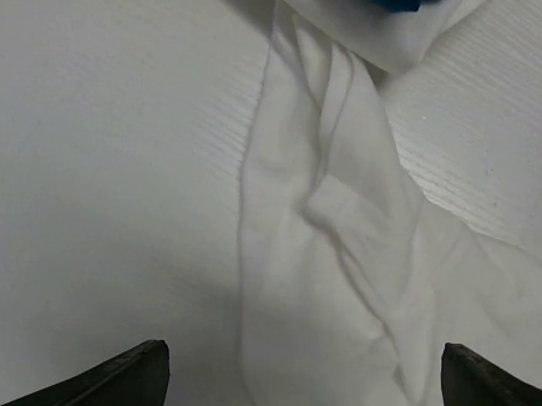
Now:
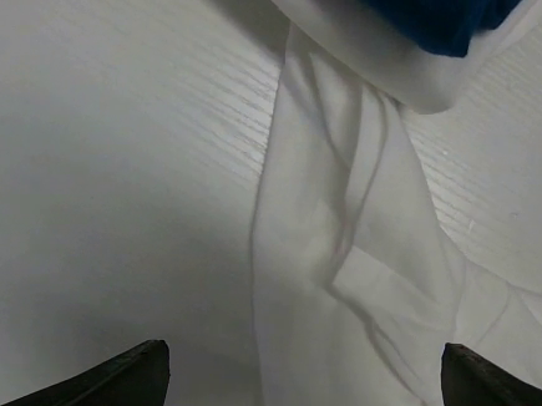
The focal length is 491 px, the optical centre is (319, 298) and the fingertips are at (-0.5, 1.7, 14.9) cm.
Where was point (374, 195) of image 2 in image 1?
[341, 127]
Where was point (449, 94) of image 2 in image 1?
[414, 55]
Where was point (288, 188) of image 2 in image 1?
[273, 129]
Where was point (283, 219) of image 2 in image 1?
[269, 155]
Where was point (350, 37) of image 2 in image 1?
[323, 3]
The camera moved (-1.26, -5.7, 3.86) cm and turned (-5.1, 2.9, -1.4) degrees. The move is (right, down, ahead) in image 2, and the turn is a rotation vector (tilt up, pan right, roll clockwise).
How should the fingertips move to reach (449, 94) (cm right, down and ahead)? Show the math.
In image 1: (414, 55)
Lens distortion: small
Without the rotation = (414, 55) rotated by (5.1, -2.9, 1.4) degrees = (399, 3)
Shift in y = 3 - 94 = -91 px
Pixels from centre = 3 - 298 = -295 px
Depth = (focal length * move down - pixels from centre * move ahead) / shift = (491 * (-5.7) - (-295) * 3.86) / (-91) = (-2798.7 - (-1138.7)) / (-91) = -1660 / (-91) = 18.2 cm
Right of the camera = (x - centre x) * depth / focal length = (449 - 319) * 18.2 / 491 = 4.8 cm
Down from the camera = (y - centre y) * depth / focal length = (94 - 298) * 18.2 / 491 = -7.6 cm
From the fingertips = (right, down, depth) - fingertips = (4.8, -7.6, 18.2) - (-0.5, 1.7, 14.9) = (5.3, -9.3, 3.3) cm
Would the fingertips close on that exact spot? no
